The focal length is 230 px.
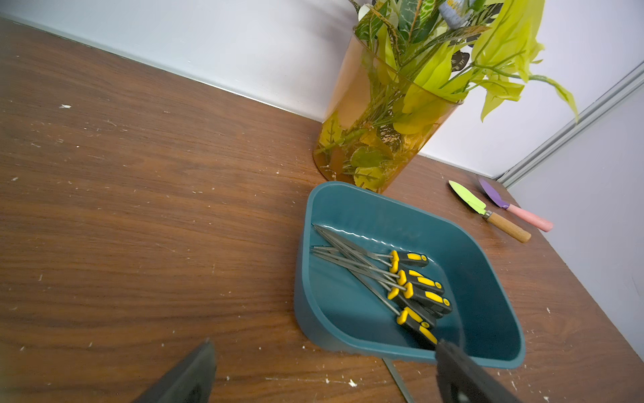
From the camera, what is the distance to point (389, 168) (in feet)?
1.13

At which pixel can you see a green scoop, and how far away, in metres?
[487,215], 0.504 metres

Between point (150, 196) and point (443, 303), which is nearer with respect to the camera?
point (150, 196)

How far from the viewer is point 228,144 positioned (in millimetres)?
318

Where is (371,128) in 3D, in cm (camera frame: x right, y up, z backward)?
(6.6, 11.3, -30.5)

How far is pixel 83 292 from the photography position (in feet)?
0.55

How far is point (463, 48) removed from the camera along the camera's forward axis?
24.8 centimetres

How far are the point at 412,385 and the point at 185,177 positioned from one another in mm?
319

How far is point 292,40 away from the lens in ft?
1.24

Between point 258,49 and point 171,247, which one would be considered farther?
point 258,49

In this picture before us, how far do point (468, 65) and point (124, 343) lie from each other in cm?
38.0

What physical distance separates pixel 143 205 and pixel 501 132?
77.2 cm

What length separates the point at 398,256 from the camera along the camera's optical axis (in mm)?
303

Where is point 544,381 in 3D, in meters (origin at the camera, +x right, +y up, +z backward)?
(0.302, -0.205, -0.305)

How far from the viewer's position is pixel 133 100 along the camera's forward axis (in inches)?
11.75

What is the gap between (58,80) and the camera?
271mm

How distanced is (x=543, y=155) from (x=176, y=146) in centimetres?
89.1

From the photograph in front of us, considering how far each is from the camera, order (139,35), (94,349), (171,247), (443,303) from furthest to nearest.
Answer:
(139,35)
(443,303)
(171,247)
(94,349)

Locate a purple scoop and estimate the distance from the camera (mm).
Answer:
(511, 207), 592 mm

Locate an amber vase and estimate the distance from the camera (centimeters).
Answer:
(377, 114), 29.1 centimeters
